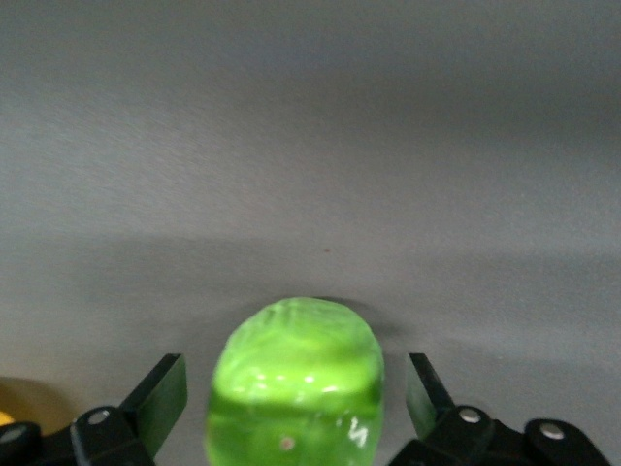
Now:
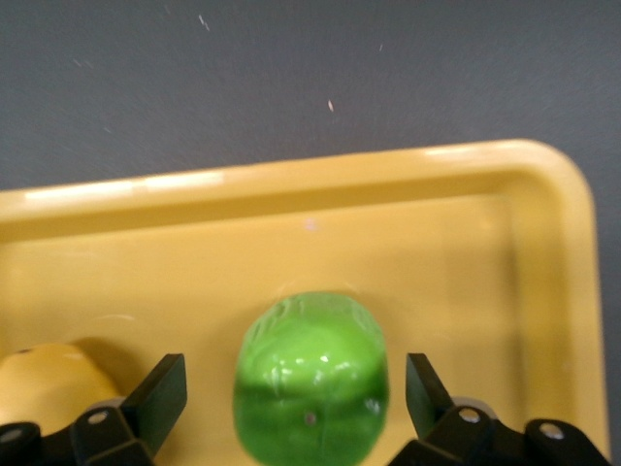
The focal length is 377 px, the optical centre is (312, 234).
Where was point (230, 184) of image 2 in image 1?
out of view
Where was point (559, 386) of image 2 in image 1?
out of view
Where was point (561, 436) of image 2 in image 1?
on the gripper
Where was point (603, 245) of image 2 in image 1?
out of view
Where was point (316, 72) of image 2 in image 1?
out of view
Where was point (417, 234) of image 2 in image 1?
out of view
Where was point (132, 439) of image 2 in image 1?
on the gripper
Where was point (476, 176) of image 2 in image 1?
out of view
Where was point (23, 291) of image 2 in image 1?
out of view
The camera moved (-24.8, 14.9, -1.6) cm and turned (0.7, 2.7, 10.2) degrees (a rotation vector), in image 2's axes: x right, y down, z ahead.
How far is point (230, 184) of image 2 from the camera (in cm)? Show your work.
In image 1: out of view, so can't triangulate
Estimated depth ≈ 17.5 cm
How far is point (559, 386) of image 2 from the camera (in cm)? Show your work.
In image 1: out of view, so can't triangulate
Estimated depth ≈ 18.7 cm
